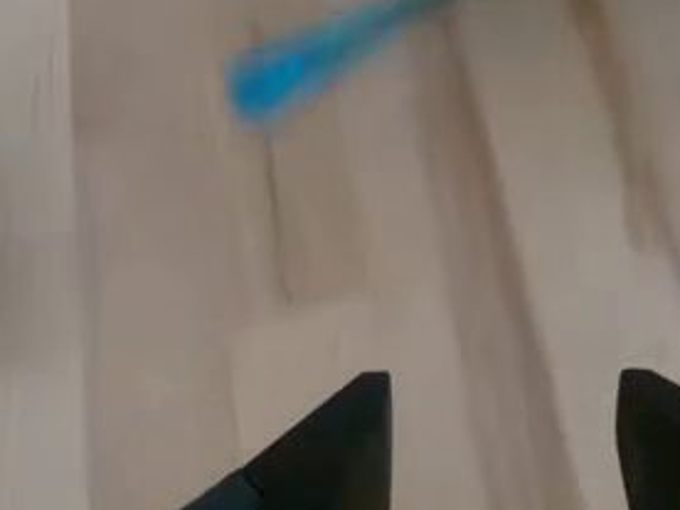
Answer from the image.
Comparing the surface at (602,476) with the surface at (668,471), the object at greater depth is the surface at (602,476).
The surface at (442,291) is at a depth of 24 cm.
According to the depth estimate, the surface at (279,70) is 27 cm from the camera.
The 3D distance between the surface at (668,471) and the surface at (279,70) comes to 22 cm.
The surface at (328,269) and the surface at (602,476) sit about 10 cm from each other.
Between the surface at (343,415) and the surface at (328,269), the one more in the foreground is the surface at (343,415).
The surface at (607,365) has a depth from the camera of 22 cm.
